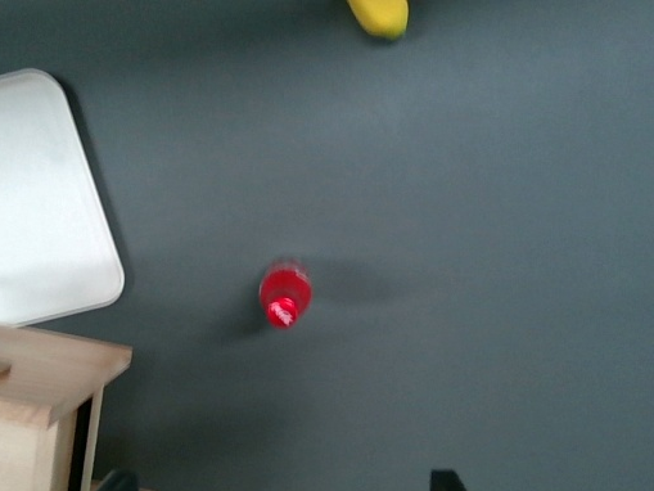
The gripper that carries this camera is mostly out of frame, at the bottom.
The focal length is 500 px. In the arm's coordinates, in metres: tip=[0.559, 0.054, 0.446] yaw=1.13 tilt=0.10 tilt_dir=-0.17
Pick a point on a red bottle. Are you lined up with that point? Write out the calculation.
Red bottle: at (285, 292)
Going straight down, the gripper lands at: (291, 295)
Error right in the picture ~ -0.005 m
Error up in the picture ~ 0.002 m
Picture right, in the arm's axes = (cos(yaw), sin(yaw)) = (cos(1.13), sin(1.13)) = (0.427, 0.904)
Picture up, in the arm's axes = (-sin(yaw), cos(yaw)) = (-0.904, 0.427)
Move = error right * picture right + error up * picture up = -0.005 * (0.427, 0.904) + 0.002 * (-0.904, 0.427) = (-0.004, -0.004) m
Goal = tip + move = (0.559, 0.054) + (-0.004, -0.004) = (0.555, 0.050) m
Length of the move = sqrt((-0.004)**2 + (-0.004)**2) = 0.006 m
Lined up (within 0.02 m)? 0.006 < 0.02, so yes
